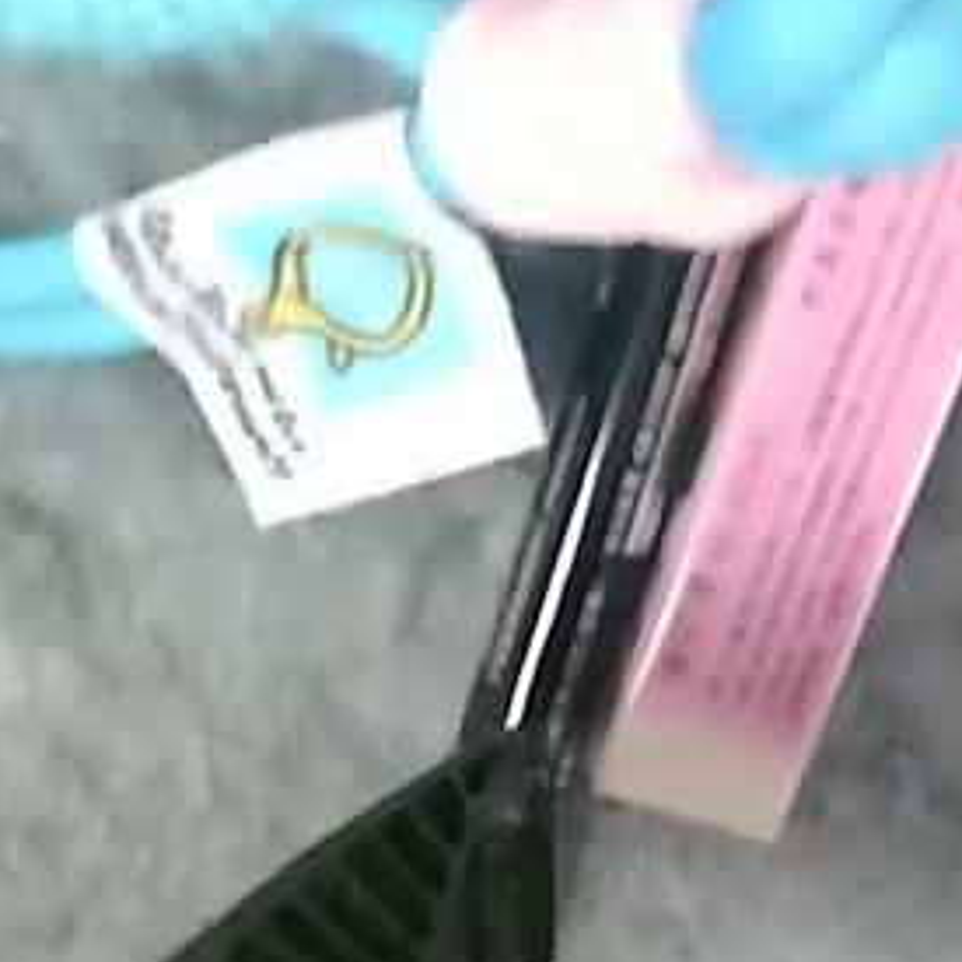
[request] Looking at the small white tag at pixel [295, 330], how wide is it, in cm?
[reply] roughly 2.6 cm
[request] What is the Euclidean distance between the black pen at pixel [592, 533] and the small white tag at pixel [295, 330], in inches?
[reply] Just about 1.1 in.
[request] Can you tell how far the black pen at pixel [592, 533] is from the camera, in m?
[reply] Estimated at 0.127 m.
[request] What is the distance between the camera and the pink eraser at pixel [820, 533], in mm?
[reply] Roughly 121 mm.
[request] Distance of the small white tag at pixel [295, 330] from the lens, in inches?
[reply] Maybe 4.9 in.
